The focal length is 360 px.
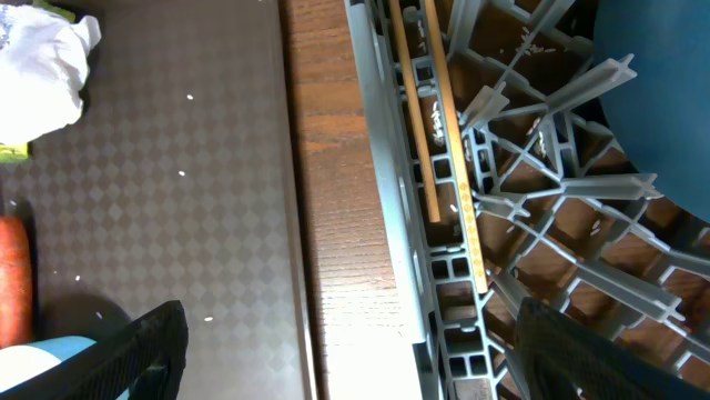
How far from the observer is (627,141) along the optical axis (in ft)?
0.58

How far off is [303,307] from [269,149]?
0.408 ft

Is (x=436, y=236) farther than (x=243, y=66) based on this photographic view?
No

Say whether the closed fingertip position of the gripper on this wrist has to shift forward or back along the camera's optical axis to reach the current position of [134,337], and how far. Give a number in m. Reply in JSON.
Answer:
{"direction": "back", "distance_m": 0.020}

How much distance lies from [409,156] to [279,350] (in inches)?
7.14

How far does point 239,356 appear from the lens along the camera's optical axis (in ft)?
0.95

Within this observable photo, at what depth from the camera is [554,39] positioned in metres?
0.23

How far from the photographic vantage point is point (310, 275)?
0.28 meters

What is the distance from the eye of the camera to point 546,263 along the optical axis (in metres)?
0.24

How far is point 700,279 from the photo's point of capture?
229 mm

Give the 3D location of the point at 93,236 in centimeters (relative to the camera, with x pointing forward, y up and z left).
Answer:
(31.1, -3.3, 22.4)

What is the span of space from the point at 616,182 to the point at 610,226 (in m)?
0.08

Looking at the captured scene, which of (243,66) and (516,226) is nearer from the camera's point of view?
(516,226)

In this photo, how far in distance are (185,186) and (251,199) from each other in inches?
2.30

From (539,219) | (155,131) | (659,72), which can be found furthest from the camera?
(155,131)

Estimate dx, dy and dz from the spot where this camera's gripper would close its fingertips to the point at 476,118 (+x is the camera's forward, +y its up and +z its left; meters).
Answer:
(0.093, 0.077, -0.065)

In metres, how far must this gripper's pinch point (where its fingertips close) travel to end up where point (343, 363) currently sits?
0.20

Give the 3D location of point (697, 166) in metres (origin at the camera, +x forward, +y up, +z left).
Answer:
(0.152, 0.014, -0.147)

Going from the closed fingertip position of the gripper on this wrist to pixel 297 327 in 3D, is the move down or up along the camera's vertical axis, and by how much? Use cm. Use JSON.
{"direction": "down", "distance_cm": 6.5}

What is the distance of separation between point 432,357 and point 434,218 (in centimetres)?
8.9

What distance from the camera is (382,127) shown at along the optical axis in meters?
0.17

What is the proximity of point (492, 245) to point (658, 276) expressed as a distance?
0.322 feet

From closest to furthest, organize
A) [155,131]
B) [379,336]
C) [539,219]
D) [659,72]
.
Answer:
[659,72] < [539,219] < [379,336] < [155,131]

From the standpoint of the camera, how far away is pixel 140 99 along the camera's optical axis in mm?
298

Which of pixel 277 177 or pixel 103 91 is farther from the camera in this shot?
pixel 103 91

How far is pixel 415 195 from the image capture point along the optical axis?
0.23 metres

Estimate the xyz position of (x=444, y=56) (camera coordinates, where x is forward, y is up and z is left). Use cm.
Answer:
(23.2, 9.2, -6.0)
